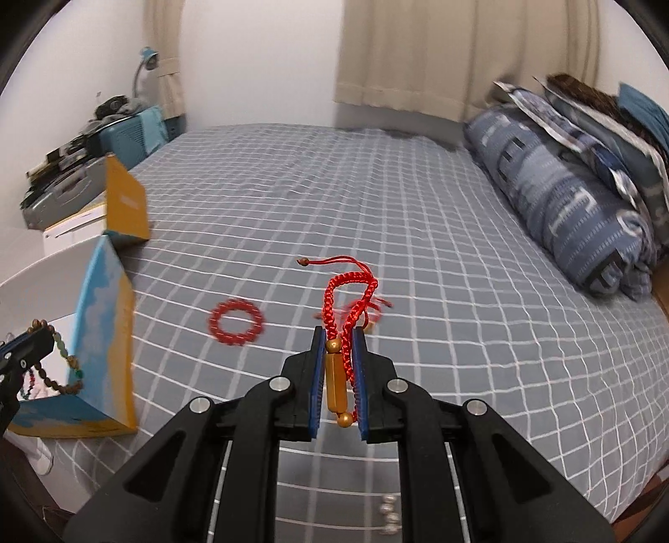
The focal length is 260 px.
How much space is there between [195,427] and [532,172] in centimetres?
79.2

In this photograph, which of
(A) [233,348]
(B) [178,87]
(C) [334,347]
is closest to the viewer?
(C) [334,347]

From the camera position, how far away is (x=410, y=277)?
399mm

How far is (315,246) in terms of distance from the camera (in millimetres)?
452

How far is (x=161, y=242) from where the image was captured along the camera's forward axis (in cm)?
42.4

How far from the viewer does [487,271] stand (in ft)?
1.393

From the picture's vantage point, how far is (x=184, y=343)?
0.887 feet

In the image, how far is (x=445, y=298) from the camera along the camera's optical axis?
36.5 cm

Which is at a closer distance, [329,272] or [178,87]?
[329,272]

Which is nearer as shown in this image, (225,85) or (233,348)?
(233,348)

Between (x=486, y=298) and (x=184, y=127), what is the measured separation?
155.8 centimetres

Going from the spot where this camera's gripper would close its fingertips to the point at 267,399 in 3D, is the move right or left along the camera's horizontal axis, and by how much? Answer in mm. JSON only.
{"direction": "left", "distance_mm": 22}

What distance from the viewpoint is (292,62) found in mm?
838

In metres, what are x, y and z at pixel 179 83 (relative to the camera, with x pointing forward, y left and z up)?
(0.854, 0.837, 0.971)

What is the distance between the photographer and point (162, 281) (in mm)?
345

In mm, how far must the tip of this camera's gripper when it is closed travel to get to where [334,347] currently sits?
19

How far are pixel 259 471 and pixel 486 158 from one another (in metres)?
1.033

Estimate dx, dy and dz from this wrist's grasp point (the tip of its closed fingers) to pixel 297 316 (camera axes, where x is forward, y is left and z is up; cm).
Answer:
(19.4, 5.8, -2.1)

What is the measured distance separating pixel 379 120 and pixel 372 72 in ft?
0.785

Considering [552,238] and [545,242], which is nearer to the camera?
[552,238]

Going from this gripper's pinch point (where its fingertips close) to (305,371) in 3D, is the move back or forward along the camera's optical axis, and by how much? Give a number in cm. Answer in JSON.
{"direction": "back", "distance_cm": 4.7}

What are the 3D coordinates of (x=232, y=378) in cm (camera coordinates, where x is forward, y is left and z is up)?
(24.8, 12.0, -11.7)

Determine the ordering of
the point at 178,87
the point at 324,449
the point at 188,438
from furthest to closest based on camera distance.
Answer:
the point at 178,87, the point at 324,449, the point at 188,438

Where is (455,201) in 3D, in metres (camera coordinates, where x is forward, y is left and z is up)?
(0.670, -0.325, 0.203)

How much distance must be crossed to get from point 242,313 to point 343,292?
14.3cm

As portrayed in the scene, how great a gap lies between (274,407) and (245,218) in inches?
20.21

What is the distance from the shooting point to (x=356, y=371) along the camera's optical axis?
8.6cm
